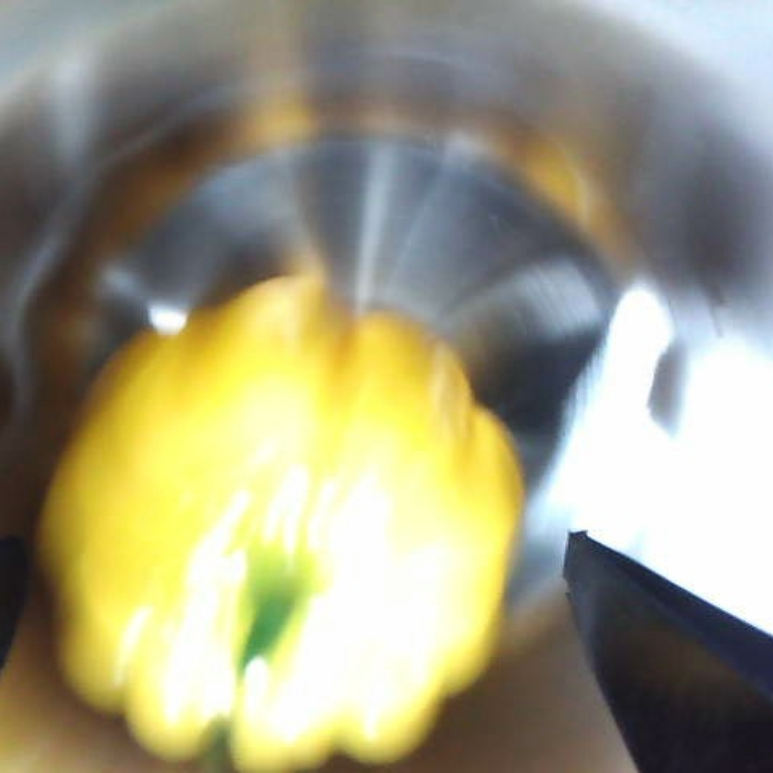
**Question:** In this image, is the pumpkin at (x=282, y=596) less than 1.8 in from the tips of the fingers?
**Answer:** Yep.

